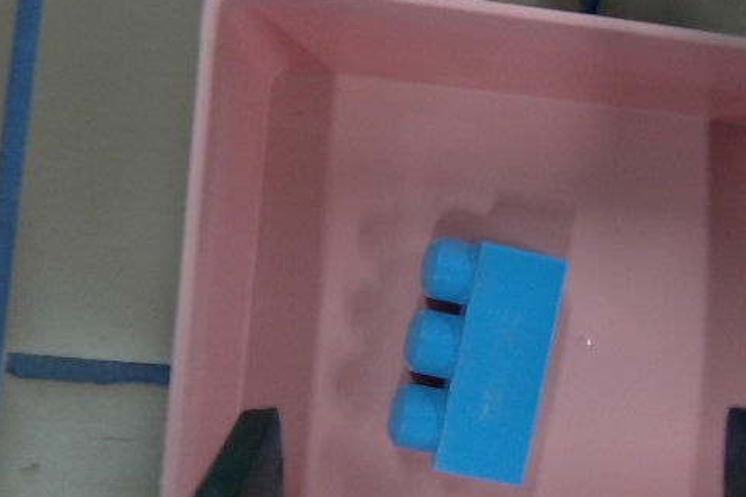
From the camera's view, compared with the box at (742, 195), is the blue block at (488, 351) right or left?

left

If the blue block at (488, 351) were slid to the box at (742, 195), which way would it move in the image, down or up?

up

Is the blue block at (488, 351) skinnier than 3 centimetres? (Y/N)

N

